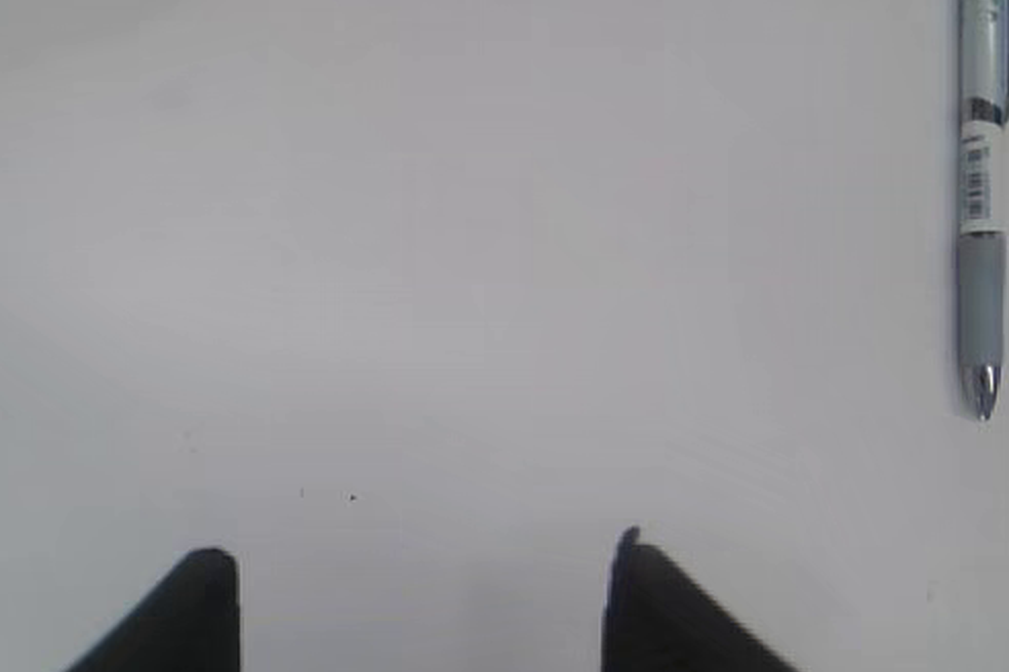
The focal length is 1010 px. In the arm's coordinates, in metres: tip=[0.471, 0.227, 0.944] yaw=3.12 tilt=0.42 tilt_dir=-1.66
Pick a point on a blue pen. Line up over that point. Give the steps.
Blue pen: at (981, 183)
Spot straight below the gripper: (393, 488)
Error right in the picture ≈ 0.175 m
Error up in the picture ≈ 0.093 m
Picture right, in the arm's axes = (cos(yaw), sin(yaw)) = (cos(3.12), sin(3.12)) = (-1.000, 0.022)
Picture up, in the arm's axes = (-sin(yaw), cos(yaw)) = (-0.022, -1.000)
Move = error right × picture right + error up × picture up = 0.175 × (-1.000, 0.022) + 0.093 × (-0.022, -1.000) = (-0.177, -0.089) m
Goal = tip + move = (0.471, 0.227) + (-0.177, -0.089) = (0.294, 0.138) m
Length of the move = √((-0.177)² + (-0.089)²) = 0.198 m
Lined up to begin with (within 0.02 m)? 0.198 ≥ 0.02, so no
